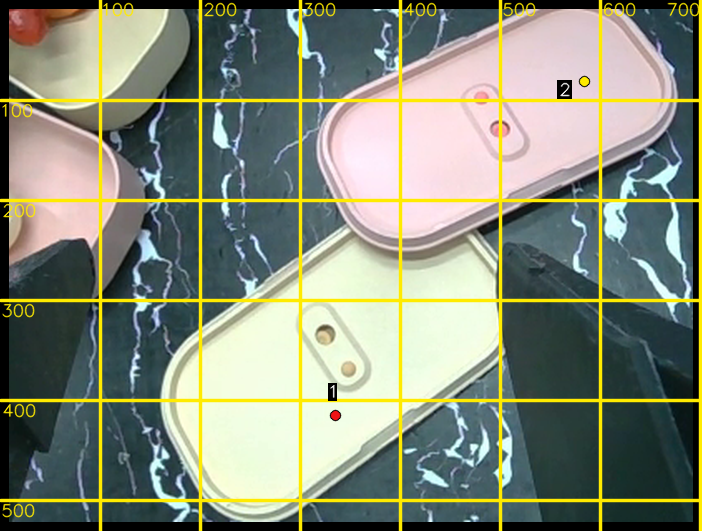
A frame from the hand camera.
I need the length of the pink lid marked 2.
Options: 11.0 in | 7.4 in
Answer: 7.4 in
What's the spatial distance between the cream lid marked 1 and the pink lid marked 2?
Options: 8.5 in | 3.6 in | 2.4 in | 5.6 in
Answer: 8.5 in
